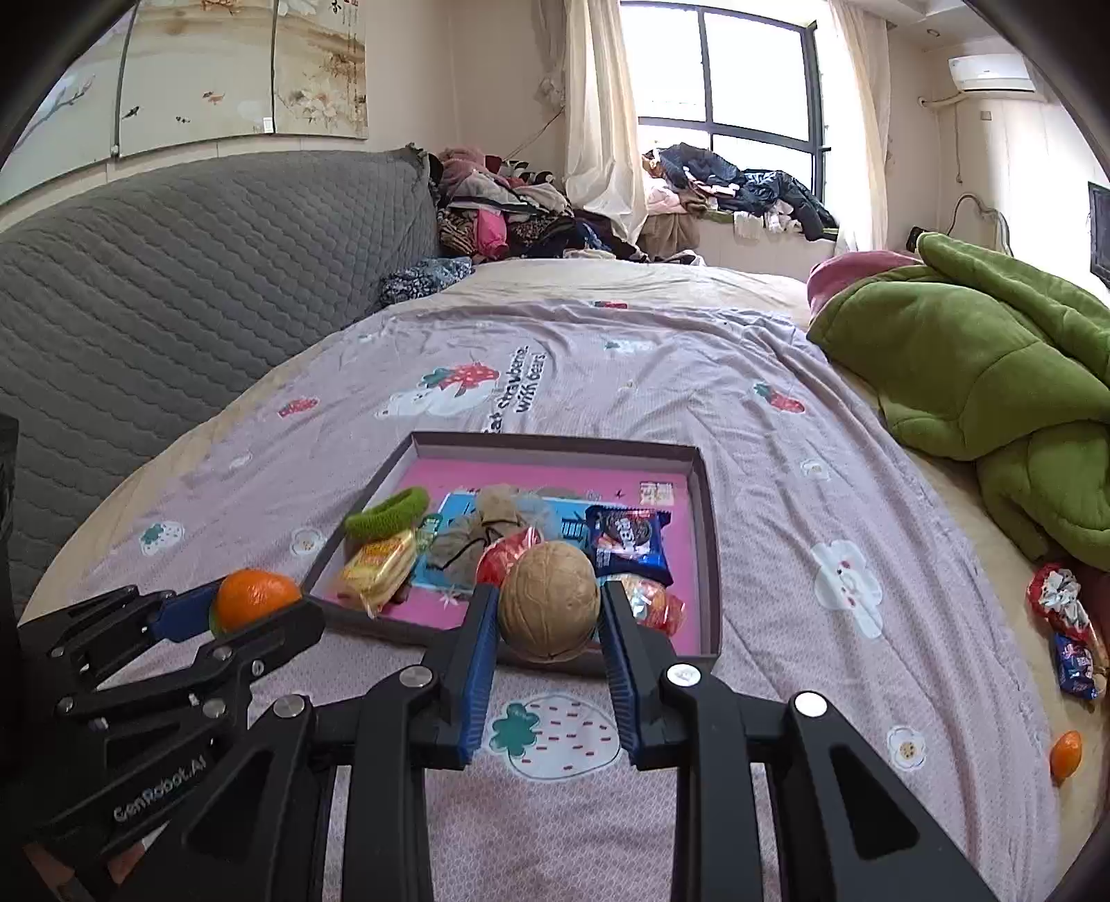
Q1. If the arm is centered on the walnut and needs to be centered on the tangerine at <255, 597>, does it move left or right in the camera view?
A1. left

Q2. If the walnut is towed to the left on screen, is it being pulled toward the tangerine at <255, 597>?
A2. yes

